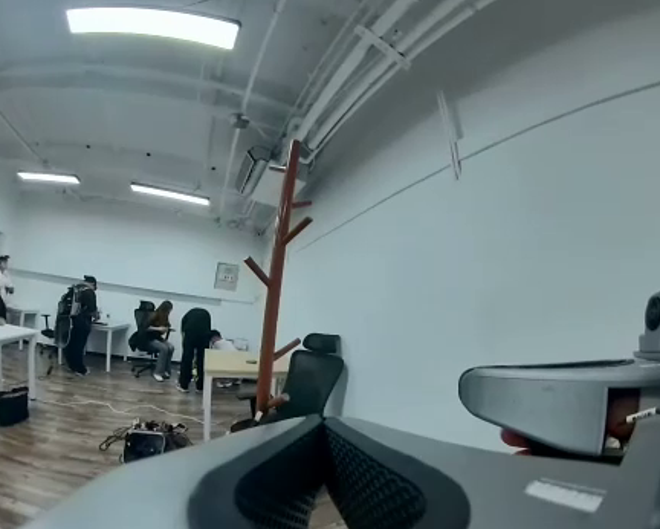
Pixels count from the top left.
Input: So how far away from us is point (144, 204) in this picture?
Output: Estimated at 13.3 feet.
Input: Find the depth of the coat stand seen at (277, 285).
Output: Its depth is about 1.8 feet.
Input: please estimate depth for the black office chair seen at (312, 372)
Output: I'd estimate 5.4 feet.
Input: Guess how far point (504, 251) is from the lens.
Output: Roughly 3.0 feet.
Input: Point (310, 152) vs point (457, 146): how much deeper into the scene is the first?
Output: Approximately 3.4 feet.
